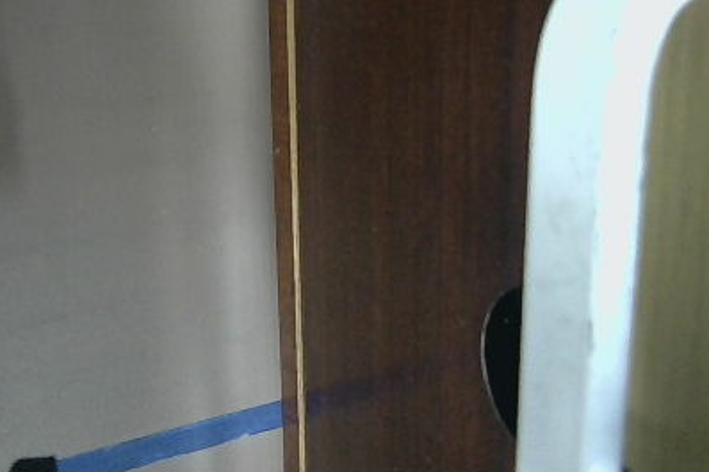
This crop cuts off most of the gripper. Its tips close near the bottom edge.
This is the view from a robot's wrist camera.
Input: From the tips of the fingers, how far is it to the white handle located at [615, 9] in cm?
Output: 10.4cm.
